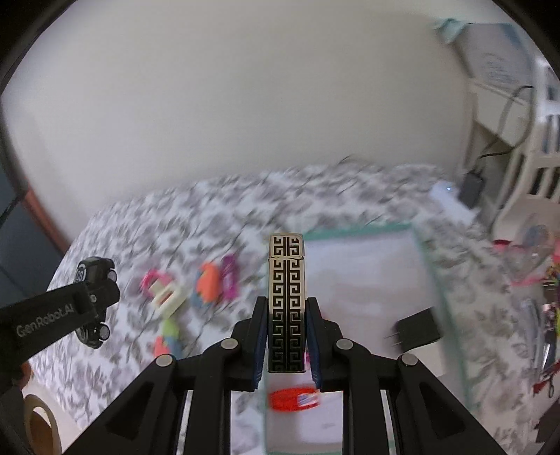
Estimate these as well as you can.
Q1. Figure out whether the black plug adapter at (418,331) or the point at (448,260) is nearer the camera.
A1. The black plug adapter at (418,331)

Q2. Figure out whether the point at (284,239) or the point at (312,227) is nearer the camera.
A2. The point at (284,239)

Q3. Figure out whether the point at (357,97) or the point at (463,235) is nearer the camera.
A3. The point at (463,235)

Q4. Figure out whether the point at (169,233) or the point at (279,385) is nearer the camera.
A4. The point at (279,385)

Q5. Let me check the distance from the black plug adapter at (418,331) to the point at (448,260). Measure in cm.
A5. 15.8 cm

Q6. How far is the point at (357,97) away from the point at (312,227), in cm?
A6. 34.0 cm

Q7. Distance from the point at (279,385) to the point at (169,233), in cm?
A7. 38.6 cm

